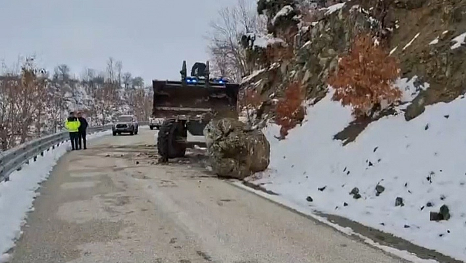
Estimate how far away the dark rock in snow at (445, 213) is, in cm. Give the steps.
Endpoints: (442, 205), (448, 219)
Real span ≈ 20.4 cm
Apparent span = √((448 − 442)² + (219 − 205)²) = 15 px
Focal length ≈ 490 px
Distance from the camera = focal length × real span / apparent span = 490 × 20.4 / 15 = 666.4 cm
